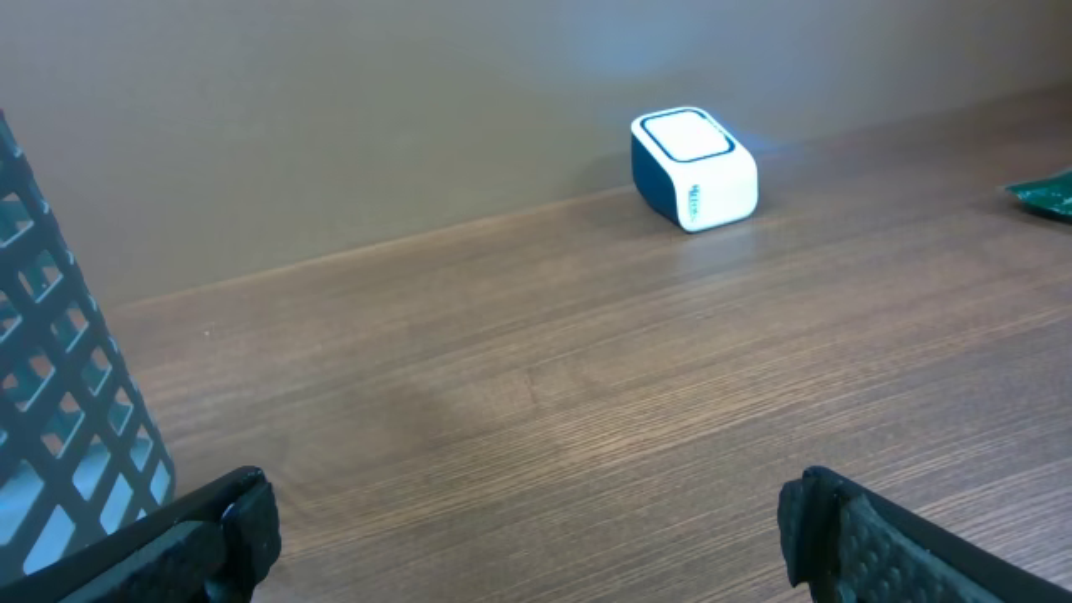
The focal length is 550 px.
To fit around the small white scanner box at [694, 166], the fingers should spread 11 cm.
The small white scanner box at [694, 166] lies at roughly 50 cm from the camera.
